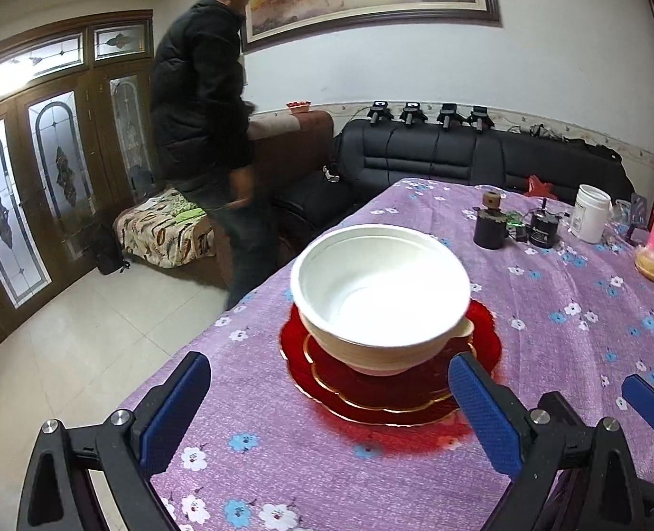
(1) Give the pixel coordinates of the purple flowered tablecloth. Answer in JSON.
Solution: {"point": [331, 496]}
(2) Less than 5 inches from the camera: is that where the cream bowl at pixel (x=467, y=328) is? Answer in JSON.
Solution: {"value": false}
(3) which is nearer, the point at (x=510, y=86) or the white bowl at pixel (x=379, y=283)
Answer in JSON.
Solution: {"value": "white bowl at pixel (x=379, y=283)"}
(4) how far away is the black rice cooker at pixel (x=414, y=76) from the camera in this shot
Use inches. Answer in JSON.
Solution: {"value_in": null}
